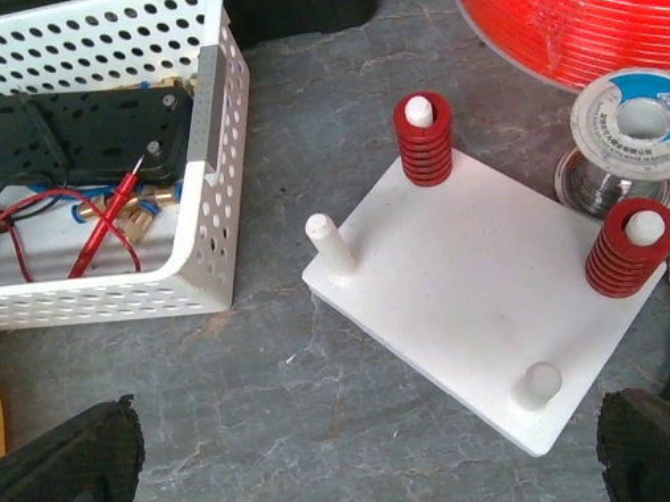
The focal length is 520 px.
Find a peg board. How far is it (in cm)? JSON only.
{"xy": [466, 268], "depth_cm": 28.2}
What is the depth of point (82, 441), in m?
0.078
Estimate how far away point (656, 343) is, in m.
0.260
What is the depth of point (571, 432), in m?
0.253
